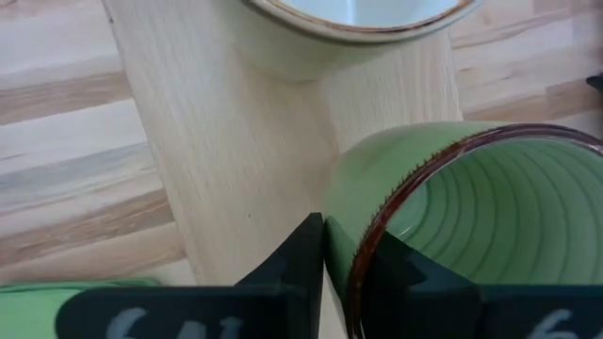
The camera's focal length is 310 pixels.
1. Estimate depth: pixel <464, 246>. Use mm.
130 mm, roughly.
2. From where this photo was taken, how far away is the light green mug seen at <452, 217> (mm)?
That's 135 mm.
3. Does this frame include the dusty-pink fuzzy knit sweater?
No
